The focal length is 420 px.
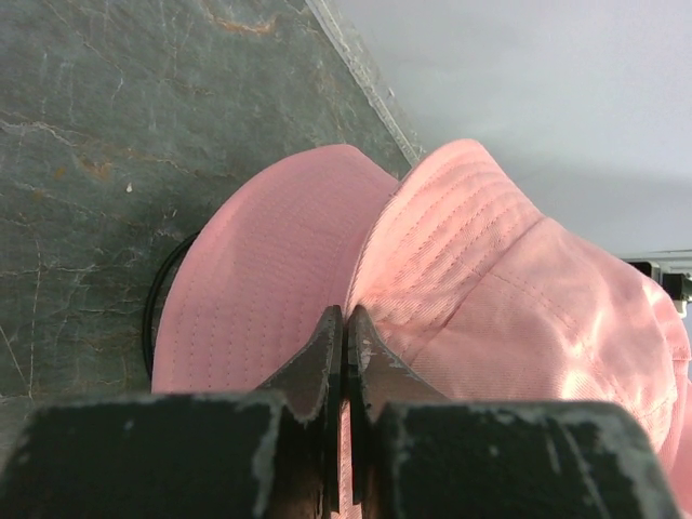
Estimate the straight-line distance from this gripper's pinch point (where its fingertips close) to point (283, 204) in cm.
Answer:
5.9

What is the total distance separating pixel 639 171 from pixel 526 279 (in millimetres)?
544

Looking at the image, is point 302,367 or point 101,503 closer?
point 101,503

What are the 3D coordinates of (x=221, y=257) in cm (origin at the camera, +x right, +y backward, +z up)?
(-5.3, -16.9, 0.0)

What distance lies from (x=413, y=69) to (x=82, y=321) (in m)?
0.417

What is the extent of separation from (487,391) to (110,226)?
215mm

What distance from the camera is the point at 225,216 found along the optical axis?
0.175 meters

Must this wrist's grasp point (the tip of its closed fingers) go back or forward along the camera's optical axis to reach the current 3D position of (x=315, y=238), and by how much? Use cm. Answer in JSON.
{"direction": "forward", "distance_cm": 2.5}

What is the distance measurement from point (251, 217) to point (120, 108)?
0.136 meters

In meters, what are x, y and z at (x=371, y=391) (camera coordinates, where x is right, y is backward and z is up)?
(0.003, -0.077, -0.024)

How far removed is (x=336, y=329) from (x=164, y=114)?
22.3 centimetres

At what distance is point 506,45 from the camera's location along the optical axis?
1.428 feet

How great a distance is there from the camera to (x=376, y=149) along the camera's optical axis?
540mm

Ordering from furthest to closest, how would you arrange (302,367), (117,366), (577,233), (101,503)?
(577,233) > (117,366) > (302,367) > (101,503)

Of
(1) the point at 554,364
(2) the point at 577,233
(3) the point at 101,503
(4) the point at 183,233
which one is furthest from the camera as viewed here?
(2) the point at 577,233

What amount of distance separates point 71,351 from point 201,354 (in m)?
0.109

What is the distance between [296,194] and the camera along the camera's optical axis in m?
0.183

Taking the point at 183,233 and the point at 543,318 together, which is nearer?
the point at 543,318

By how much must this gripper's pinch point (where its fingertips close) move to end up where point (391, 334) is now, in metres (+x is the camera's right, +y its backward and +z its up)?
(0.018, -0.014, -0.010)

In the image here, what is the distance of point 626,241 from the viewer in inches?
31.54

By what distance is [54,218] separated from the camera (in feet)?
0.699

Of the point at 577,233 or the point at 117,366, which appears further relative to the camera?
the point at 577,233

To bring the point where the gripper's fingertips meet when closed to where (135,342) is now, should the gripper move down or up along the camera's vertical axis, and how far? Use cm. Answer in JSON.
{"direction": "down", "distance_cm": 3.0}

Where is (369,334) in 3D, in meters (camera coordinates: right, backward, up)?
(0.004, -0.113, -0.020)

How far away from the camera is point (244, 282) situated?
167 millimetres

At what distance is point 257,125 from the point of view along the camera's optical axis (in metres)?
0.347

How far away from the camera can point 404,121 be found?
560 millimetres
